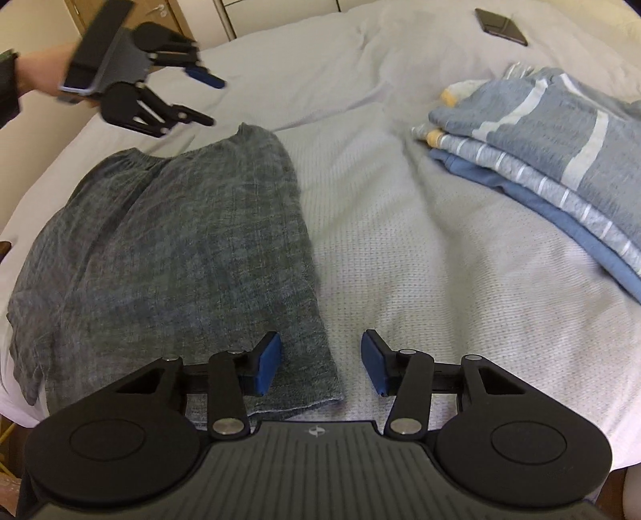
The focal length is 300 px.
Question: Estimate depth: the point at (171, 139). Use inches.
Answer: Roughly 16.0in.

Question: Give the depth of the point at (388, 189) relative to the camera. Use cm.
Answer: Roughly 20.2cm.

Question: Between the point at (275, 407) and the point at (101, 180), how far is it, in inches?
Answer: Roughly 15.9in.

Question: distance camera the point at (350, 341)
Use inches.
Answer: Roughly 6.0in.

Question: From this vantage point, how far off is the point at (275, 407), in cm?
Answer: Roughly 14.0cm.

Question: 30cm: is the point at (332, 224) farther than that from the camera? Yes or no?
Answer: No.

